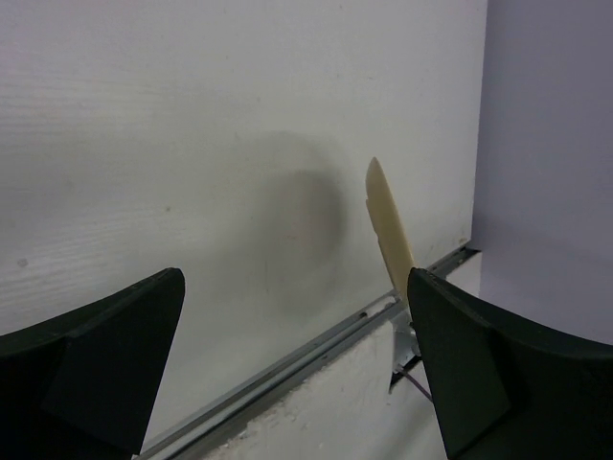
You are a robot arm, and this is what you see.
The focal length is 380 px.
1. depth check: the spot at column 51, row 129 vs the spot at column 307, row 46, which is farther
The spot at column 307, row 46
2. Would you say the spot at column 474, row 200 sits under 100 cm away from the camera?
Yes
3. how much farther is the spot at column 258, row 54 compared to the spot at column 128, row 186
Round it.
About 6 cm
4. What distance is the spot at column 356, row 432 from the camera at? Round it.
About 49 cm
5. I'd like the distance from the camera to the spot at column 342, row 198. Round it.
About 39 cm
